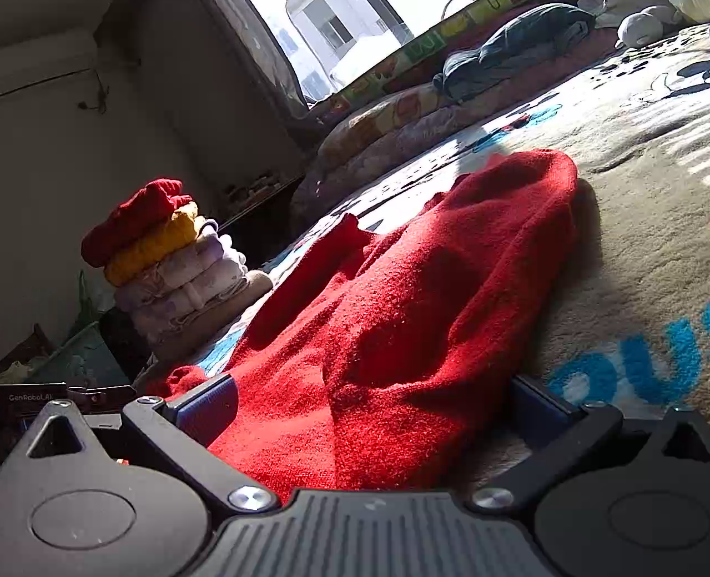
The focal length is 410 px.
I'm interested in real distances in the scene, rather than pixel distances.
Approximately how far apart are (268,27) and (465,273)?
208.8 centimetres

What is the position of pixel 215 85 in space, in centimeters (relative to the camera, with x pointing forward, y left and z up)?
(200.5, 78.4, 111.6)

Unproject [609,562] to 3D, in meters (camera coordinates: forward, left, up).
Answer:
(0.040, -0.035, -0.038)

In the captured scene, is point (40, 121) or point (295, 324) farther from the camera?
point (40, 121)

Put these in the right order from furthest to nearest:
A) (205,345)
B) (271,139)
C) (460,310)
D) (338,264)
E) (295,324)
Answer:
(271,139), (205,345), (338,264), (295,324), (460,310)

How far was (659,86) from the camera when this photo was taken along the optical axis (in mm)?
334

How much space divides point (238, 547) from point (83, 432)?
4.6 cm

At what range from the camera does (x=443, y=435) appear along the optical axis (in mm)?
111

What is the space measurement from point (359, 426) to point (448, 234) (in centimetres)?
11.6

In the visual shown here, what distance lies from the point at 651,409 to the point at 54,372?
5.018 feet

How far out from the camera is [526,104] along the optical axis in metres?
0.890

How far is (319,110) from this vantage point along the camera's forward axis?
179.8 centimetres

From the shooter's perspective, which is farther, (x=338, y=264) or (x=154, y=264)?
(x=154, y=264)

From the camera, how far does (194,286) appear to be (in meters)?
0.647

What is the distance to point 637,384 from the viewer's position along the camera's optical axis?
10.0 cm

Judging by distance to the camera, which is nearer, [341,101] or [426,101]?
[426,101]

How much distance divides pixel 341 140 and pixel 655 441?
160.5cm

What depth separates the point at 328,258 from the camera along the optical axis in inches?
16.32

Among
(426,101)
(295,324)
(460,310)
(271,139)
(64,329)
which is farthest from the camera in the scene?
(271,139)

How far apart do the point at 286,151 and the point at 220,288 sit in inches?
62.42

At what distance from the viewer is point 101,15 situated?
184.1cm

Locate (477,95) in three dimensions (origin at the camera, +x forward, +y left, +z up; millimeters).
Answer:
(1157, -380, 602)

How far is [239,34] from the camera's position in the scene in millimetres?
1654
